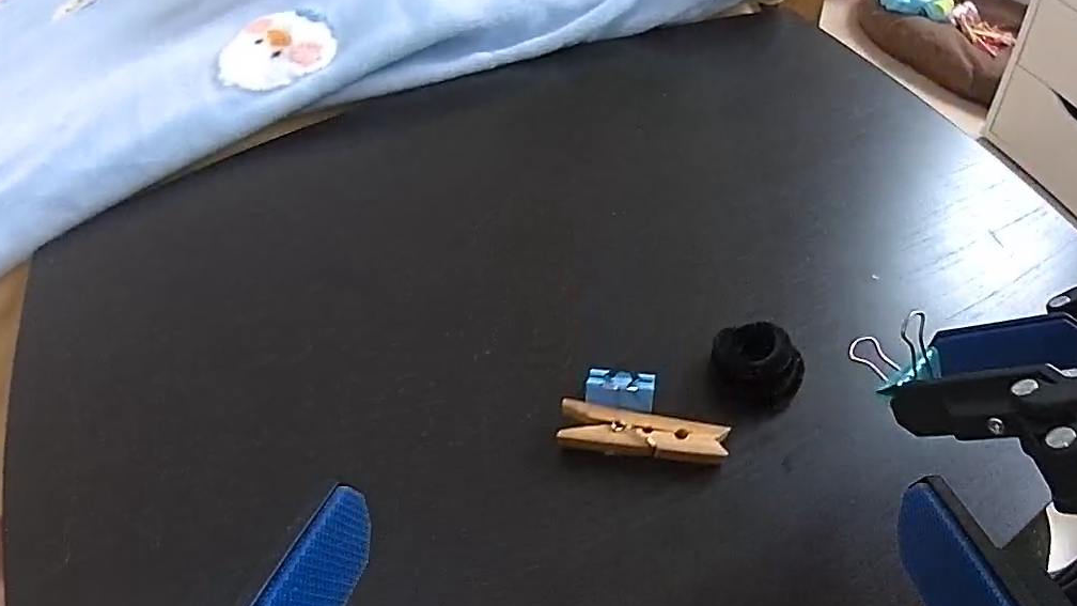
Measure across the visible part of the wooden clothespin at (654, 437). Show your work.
True size ~ 5.2 cm
Edges: (579, 425), (725, 450)
Apparent size = sqrt((725 - 579)**2 + (450 - 425)**2) = 148 px
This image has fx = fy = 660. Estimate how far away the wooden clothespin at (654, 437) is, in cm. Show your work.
Depth = focal length * true size / apparent size = 660 * 5.2 / 148 = 23.2 cm
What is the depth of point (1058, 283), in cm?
30.1
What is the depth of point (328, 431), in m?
0.24
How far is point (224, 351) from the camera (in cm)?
25.7
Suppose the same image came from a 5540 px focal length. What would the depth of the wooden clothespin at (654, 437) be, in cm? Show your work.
Depth = focal length * true size / apparent size = 5540 * 5.2 / 148 = 194.6 cm
